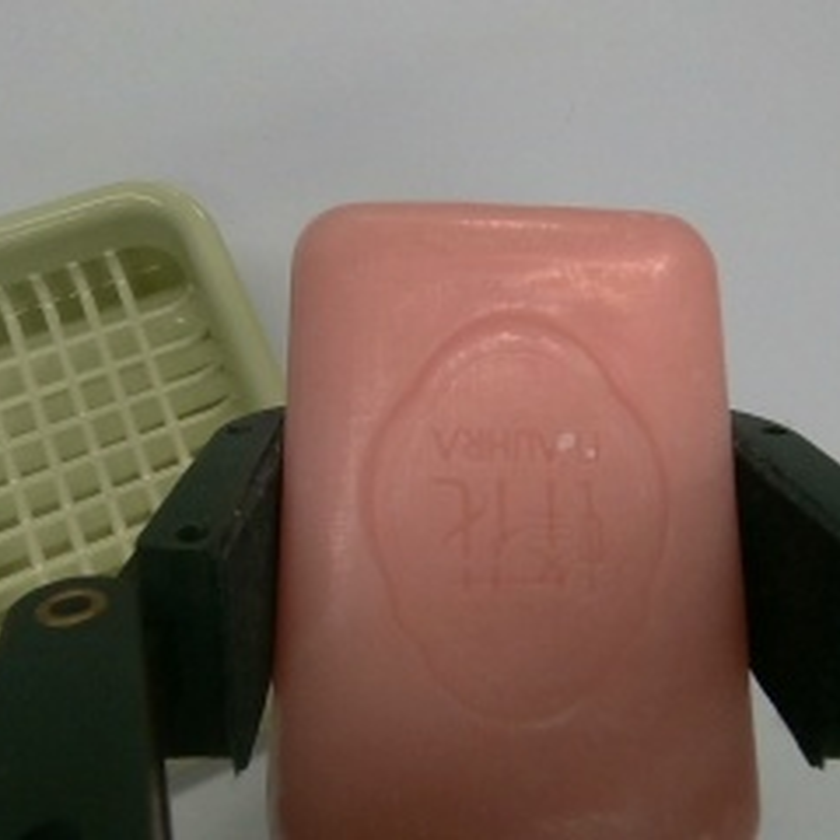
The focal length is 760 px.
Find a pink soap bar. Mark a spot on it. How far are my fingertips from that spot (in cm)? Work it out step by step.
Where the fingertips would meet: at (481, 470), depth ≈ 11.4 cm
Pink soap bar: at (512, 677), depth ≈ 6.9 cm
Forward = object depth - fingertip depth = 6.9 - 11.4 = -4.5 cm
Right of the fingertips ≈ -0.1 cm
Down from the fingertips ≈ 1.6 cm
Straight-line distance = √(forward² + right² + down²) = √((-4.5)² + (-0.1)² + 1.6²) = 4.8 cm
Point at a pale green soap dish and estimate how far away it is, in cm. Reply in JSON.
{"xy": [43, 341], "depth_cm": 17.5}
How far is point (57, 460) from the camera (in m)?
0.165
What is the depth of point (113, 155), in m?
0.213
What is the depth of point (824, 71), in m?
0.248
